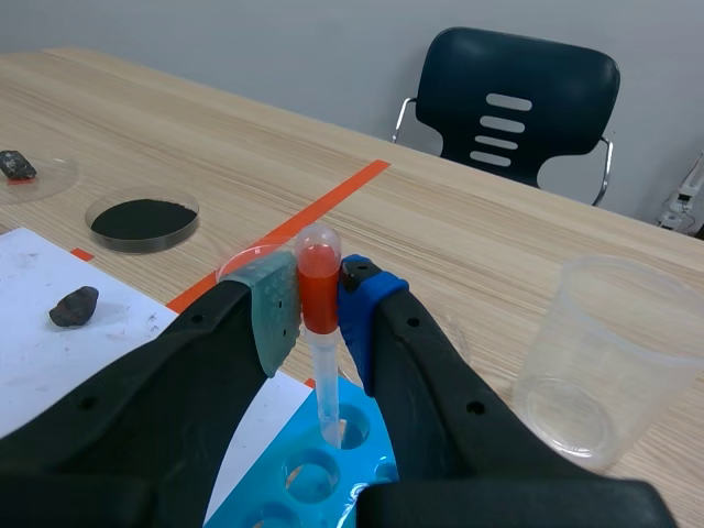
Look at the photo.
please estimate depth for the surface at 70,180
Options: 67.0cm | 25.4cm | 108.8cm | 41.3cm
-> 41.3cm
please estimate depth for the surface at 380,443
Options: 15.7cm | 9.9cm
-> 15.7cm
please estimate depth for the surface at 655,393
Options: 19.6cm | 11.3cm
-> 19.6cm
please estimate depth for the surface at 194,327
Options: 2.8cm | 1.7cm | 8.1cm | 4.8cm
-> 8.1cm
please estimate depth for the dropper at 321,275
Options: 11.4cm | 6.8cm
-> 11.4cm
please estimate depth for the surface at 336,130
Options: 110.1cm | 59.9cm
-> 59.9cm
